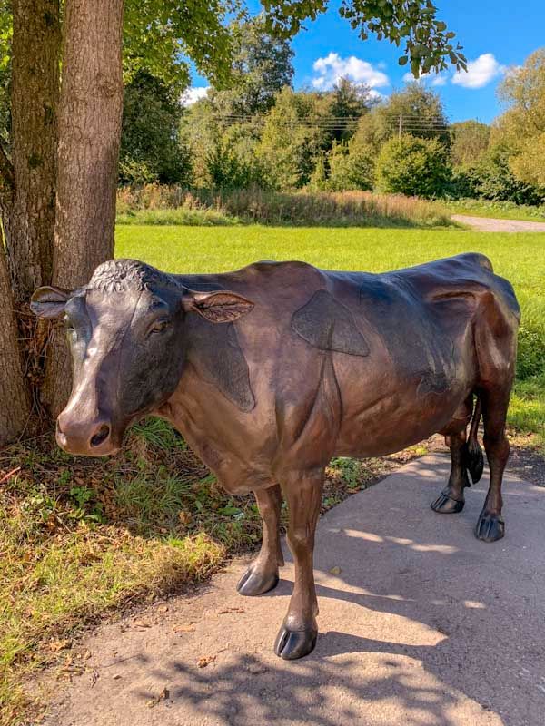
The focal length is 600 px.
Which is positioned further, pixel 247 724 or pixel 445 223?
pixel 445 223

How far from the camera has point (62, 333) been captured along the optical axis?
429 cm

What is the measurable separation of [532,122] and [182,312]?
161 ft

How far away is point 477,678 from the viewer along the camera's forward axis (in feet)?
8.68

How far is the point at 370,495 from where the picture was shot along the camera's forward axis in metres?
4.47

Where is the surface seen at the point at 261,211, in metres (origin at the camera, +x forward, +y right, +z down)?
(27.92, -0.53, -7.00)

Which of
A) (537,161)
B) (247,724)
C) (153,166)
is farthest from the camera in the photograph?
(537,161)

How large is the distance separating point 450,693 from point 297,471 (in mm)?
1142

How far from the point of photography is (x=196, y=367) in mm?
2484

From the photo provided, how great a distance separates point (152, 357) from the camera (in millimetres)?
2184

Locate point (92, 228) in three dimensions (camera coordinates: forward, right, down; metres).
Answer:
(4.20, -1.26, -0.94)

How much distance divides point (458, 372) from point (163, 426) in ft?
8.50

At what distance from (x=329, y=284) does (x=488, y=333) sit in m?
1.09

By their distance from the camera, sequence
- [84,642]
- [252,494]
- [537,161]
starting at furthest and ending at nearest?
[537,161] → [252,494] → [84,642]

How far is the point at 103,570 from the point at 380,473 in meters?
2.40

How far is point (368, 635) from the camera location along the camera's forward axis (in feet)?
9.70

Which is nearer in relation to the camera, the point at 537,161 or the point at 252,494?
the point at 252,494

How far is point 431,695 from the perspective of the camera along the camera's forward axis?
8.40 feet

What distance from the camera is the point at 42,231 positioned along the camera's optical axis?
15.1ft

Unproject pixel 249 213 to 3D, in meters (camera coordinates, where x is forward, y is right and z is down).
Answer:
(27.92, -1.07, -6.92)

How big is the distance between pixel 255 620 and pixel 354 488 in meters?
1.78

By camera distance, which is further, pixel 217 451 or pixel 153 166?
pixel 153 166

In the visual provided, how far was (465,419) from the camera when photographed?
3.83 m
